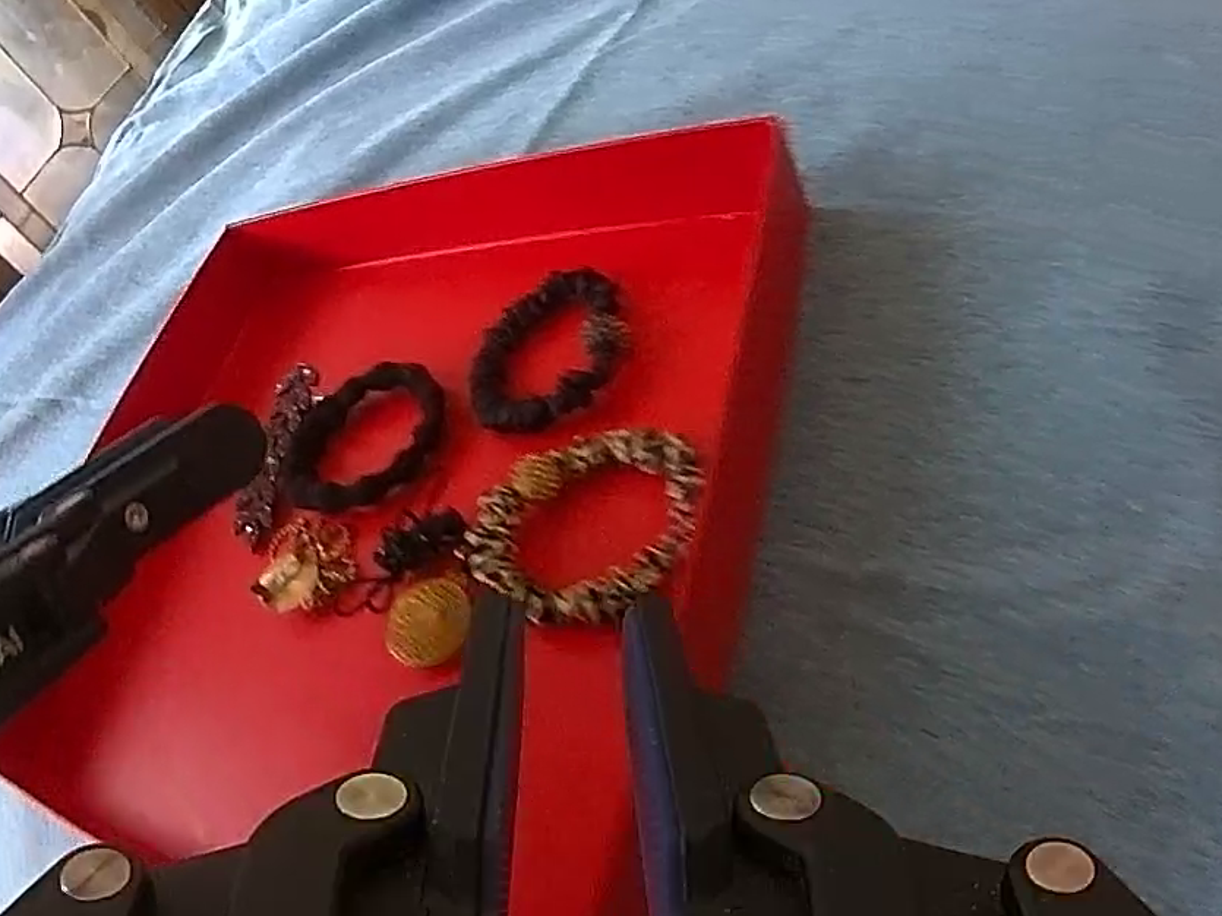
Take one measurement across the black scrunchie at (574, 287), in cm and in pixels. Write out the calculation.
Real span ~ 5.8 cm
Edges: (489, 427), (610, 281)
Span in pixels = sqrt((610 - 489)**2 + (427 - 281)**2) = 190 px
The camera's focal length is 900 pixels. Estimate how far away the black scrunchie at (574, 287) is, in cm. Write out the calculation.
Depth = focal length * real span / span in pixels = 900 * 5.8 / 190 = 27.5 cm
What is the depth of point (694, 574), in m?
0.17
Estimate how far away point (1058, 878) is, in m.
0.06
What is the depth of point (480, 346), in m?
0.29
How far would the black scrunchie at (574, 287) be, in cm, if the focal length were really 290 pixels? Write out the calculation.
Depth = focal length * real span / span in pixels = 290 * 5.8 / 190 = 8.9 cm
